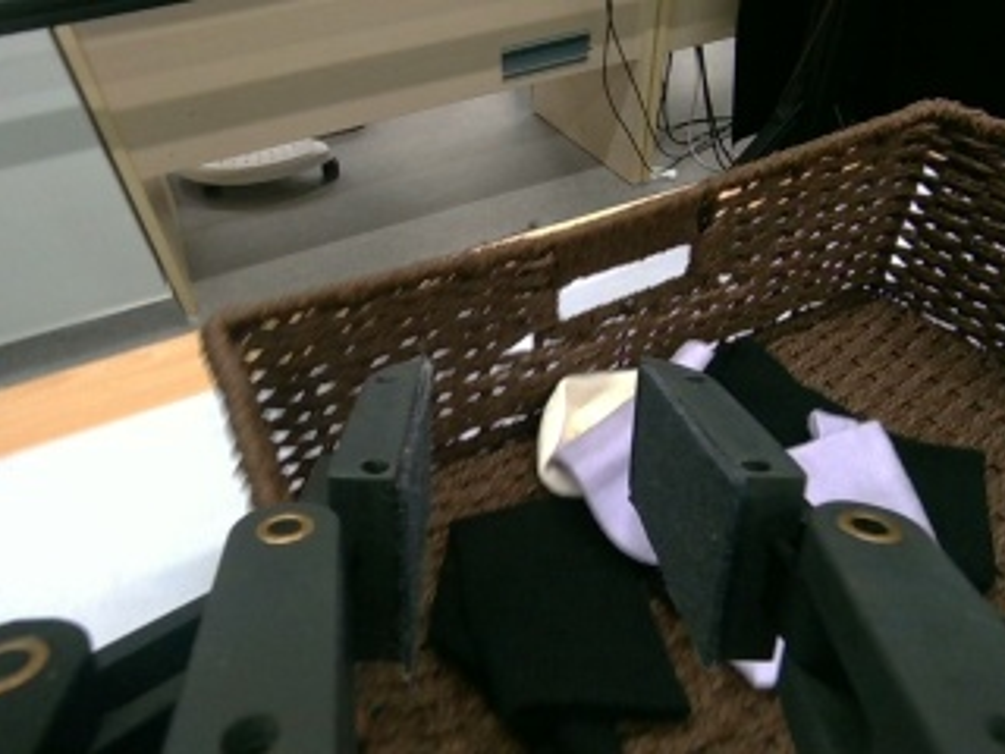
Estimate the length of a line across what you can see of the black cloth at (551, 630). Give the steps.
Real span: about 8.2 cm
Opposite edges: (454, 662), (645, 600)
Span in pixels = sqrt((645 - 454)^2 + (662 - 600)^2) = 201 px
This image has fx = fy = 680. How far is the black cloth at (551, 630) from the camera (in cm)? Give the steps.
Distance from the camera = focal length * real span / span in pixels = 680 * 8.2 / 201 = 27.7 cm
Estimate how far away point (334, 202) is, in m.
1.880
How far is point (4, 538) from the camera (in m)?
0.336
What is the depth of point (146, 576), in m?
0.313
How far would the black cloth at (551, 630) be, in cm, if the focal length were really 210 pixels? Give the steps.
Distance from the camera = focal length * real span / span in pixels = 210 * 8.2 / 201 = 8.6 cm
